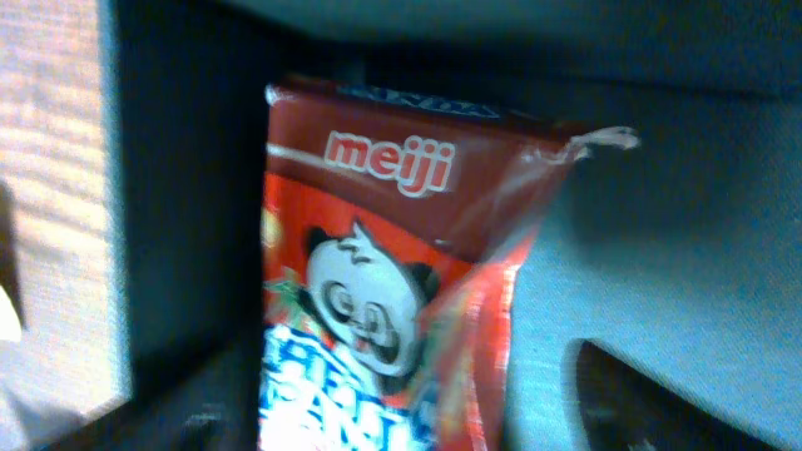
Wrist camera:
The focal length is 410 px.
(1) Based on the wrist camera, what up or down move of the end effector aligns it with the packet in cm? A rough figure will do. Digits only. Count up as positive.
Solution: 5
